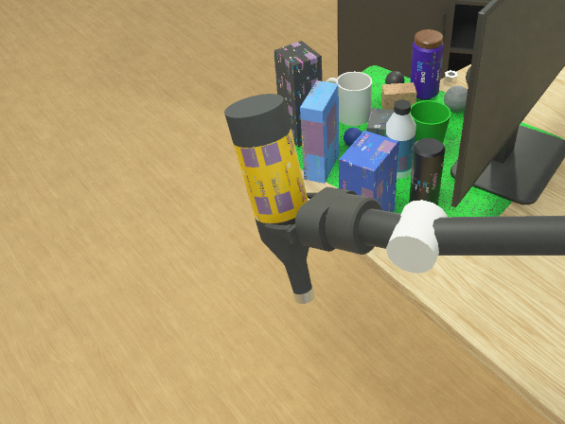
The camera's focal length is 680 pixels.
Operator: If I'm looking through this camera, how far away is the box located at 397,94?
Robot: Roughly 4.6 feet.
Operator: Estimate the camera's range to the bottle located at 404,133.
Robot: Roughly 4.0 feet.
Operator: Checking: how far is the ball located at 456,98 from my camera right now?
Robot: Roughly 4.6 feet.
Operator: How far from the camera would you say the spot at 528,119 is?
Robot: Roughly 4.6 feet.
Operator: So is the spot at 80,212 further from the camera than 3.4 feet, would you say?
Robot: Yes.
Operator: Can you see whether the spot at 94,119 or the spot at 44,357 is farther from the camera?
Robot: The spot at 94,119.
